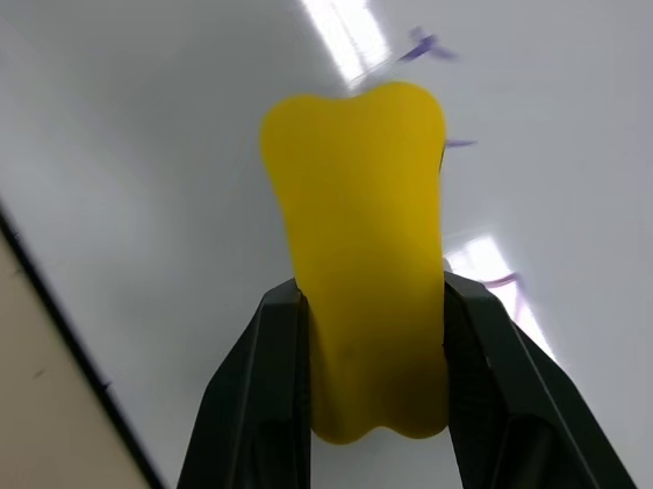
Please estimate how far the eraser located at x=358, y=263 lies from the spot at x=6, y=55. In centimetres, please. Roughly is fine. Tell me briefly.
Answer:
Straight line: 10 centimeters.
the eraser located at x=358, y=263 or the spot at x=61, y=101 nearer to camera
Tell me briefly.
Answer:
The eraser located at x=358, y=263, it seems.
does the camera sit more than 5 centimeters from the spot at x=433, y=297
Answer:
Yes.
From the camera's viewpoint, is the spot at x=583, y=477 closer in than the spot at x=99, y=287?
Answer:
Yes.
